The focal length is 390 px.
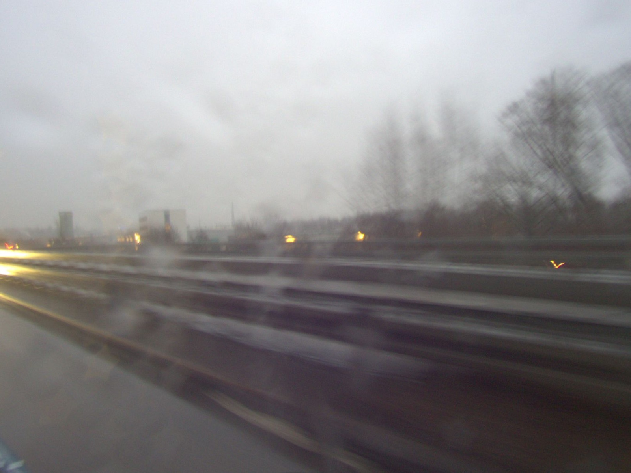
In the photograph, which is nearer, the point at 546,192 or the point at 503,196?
the point at 503,196

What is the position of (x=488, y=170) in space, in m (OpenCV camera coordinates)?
(8.87, -3.33, 20.78)

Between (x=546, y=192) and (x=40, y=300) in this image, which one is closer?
(x=40, y=300)

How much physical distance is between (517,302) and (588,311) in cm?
43

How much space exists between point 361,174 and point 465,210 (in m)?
6.40

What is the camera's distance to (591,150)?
2839cm

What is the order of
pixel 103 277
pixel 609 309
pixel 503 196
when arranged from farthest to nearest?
pixel 503 196 > pixel 103 277 > pixel 609 309

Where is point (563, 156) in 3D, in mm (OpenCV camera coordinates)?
(18887, -5939, 31042)

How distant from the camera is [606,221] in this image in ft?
100

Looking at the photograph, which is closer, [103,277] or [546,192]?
[103,277]

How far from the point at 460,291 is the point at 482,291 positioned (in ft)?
0.54

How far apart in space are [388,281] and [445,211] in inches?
805

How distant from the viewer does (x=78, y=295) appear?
393 inches

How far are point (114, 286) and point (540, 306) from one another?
6.96 meters

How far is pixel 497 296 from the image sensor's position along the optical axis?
10.0 ft

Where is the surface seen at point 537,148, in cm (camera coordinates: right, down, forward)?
(1660, -638, 3035)

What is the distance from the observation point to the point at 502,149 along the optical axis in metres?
20.4

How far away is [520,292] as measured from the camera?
2.95 meters

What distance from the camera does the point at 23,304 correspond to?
30.0ft

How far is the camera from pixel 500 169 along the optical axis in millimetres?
20605

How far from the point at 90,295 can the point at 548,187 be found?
3525 centimetres

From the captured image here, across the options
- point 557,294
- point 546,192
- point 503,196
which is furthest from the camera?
point 546,192

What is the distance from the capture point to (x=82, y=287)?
8153 mm
